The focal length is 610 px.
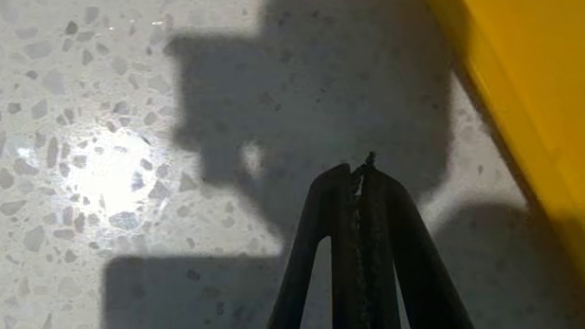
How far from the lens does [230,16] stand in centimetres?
14.1

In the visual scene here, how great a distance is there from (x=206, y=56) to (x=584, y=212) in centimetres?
10.2

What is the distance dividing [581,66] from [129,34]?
0.357ft

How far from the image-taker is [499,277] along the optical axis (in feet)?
0.504

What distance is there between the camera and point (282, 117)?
0.472 ft

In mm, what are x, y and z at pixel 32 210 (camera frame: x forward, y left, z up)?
(138, 59, -10)

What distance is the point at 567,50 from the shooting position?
0.495 feet

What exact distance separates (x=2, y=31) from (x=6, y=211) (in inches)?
1.56

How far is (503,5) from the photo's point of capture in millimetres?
148

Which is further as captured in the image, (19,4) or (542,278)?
(542,278)

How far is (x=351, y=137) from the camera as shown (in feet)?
0.480

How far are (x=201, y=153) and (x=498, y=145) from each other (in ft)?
0.239

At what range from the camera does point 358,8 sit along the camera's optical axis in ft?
0.475

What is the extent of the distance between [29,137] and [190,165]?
0.118 ft

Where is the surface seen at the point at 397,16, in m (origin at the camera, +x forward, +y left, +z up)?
(0.146, -0.025, 0.035)

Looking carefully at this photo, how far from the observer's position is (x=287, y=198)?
5.72 inches

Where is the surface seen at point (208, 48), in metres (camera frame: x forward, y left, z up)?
(0.141, 0.019, 0.026)

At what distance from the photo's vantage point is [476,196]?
0.151 m

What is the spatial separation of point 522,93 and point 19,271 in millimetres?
127
